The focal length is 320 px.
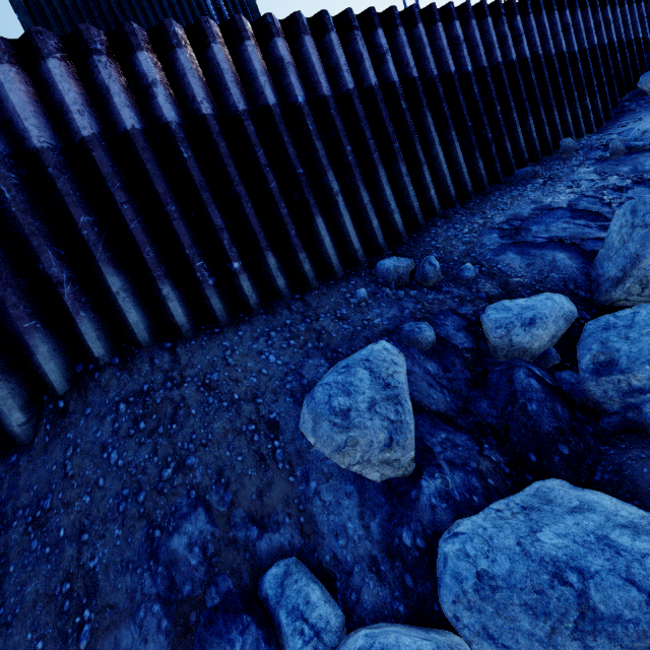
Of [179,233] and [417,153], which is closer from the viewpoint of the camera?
[179,233]

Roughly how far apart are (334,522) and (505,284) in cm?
362

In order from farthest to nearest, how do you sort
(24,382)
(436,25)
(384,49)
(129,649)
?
(436,25) > (384,49) > (24,382) > (129,649)

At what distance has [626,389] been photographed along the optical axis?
9.26 ft

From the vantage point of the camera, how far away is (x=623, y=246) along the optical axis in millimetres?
3619

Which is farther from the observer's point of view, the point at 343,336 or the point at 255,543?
the point at 343,336

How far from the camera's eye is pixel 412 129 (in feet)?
19.6

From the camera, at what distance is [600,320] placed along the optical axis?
3.09 metres

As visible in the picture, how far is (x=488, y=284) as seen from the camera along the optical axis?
4.49m

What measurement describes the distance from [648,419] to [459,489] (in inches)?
67.3

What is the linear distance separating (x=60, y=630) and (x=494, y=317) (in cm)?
474

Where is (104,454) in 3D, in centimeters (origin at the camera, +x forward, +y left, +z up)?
(341, 232, -136)

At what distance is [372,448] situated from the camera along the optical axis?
250 centimetres

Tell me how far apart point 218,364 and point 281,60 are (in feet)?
15.3

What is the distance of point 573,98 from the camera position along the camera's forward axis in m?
8.08

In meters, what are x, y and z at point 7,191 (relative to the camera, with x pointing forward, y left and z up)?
(3.62, 3.53, 1.49)

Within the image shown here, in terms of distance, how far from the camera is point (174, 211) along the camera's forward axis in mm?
4320

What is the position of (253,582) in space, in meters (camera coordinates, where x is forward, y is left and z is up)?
(2.61, 0.58, -2.07)

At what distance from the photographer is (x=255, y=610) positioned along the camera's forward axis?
2500 mm

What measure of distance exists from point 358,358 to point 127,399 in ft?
8.94

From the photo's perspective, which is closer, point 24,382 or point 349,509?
point 349,509

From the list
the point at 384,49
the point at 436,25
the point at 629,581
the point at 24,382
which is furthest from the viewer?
the point at 436,25

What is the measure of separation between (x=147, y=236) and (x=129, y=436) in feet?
8.11
